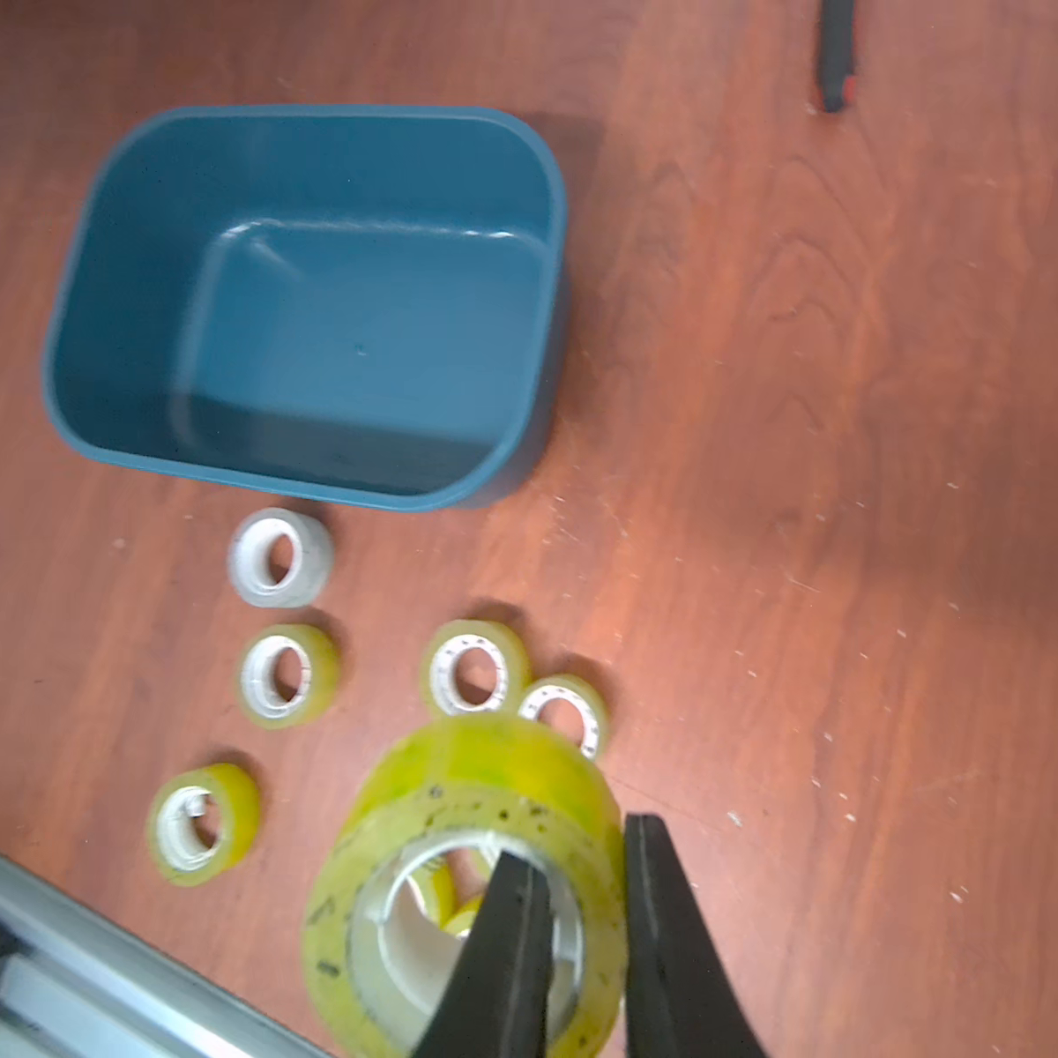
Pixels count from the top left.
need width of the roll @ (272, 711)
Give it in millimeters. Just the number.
49
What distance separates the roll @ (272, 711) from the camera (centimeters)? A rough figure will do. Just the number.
29
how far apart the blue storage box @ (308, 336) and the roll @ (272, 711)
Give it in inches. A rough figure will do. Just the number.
7
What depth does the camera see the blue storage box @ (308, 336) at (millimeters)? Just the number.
326
